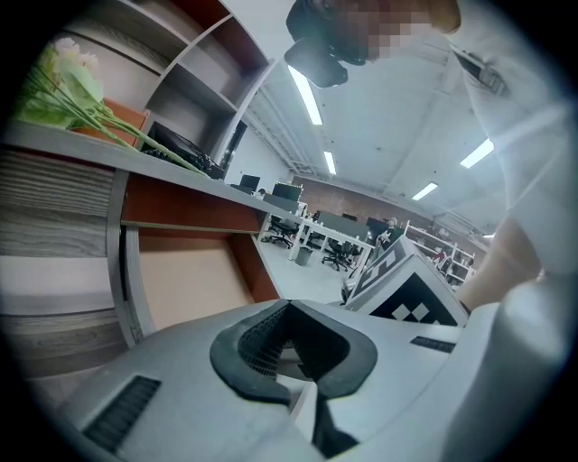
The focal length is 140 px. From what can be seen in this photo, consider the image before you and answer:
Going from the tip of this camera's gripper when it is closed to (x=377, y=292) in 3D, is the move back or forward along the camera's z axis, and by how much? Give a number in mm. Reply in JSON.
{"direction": "back", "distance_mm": 39}

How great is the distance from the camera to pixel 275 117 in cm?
254.3

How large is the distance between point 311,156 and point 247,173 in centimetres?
214.7

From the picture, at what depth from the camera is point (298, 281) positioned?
1.736 metres

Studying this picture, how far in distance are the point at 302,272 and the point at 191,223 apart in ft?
6.896

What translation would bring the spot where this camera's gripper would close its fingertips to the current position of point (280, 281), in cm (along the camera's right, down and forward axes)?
(-7.8, 56.1, 144.8)

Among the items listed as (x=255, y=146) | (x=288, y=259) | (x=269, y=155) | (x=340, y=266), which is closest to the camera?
(x=288, y=259)

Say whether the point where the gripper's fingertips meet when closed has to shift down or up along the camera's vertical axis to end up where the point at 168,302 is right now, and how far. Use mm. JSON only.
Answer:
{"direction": "down", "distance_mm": 30}

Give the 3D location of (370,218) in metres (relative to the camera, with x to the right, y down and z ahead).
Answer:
(2.796, -0.388, 4.089)

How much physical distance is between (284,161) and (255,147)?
4.645 feet

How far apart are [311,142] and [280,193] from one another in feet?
6.560

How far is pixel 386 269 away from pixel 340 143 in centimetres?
378.4

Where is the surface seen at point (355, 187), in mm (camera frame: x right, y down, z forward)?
(2397, -1507, 4322)

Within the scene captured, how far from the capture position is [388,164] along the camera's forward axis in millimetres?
2751

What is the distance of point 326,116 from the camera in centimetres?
220.3

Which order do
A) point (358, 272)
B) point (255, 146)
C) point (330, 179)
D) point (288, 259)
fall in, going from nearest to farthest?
point (358, 272)
point (288, 259)
point (255, 146)
point (330, 179)

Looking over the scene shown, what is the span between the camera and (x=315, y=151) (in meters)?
3.718

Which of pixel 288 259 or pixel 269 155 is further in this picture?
pixel 269 155

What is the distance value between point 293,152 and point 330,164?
4.618 feet

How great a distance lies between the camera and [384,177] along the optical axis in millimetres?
3411

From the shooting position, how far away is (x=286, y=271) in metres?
1.928

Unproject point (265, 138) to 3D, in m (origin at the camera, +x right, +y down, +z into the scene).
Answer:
(-0.617, -2.797, 3.650)

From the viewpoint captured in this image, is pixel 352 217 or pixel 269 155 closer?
pixel 352 217

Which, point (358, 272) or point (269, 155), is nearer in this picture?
point (358, 272)

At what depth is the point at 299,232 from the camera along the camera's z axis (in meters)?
2.360

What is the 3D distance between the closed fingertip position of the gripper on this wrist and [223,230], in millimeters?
129

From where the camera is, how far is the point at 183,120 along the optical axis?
31.8cm
